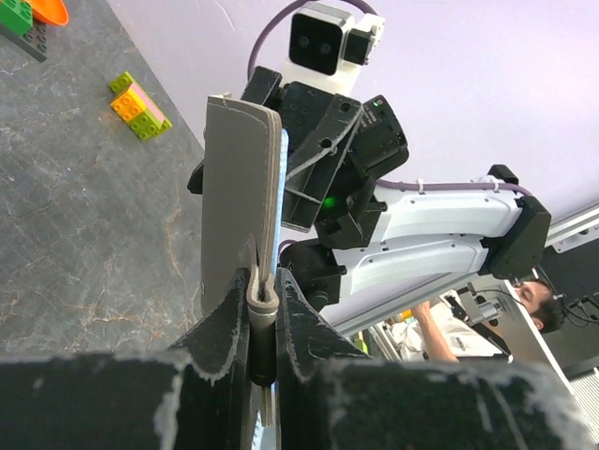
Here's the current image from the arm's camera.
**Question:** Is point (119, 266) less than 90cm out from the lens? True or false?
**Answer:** true

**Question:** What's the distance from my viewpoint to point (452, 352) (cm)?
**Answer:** ~144.1cm

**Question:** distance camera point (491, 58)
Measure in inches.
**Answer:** ~28.1in

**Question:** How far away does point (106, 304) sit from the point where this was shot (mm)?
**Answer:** ~337mm

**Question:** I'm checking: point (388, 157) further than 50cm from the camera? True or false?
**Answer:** false

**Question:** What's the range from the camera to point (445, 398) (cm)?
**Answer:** ~3.2cm

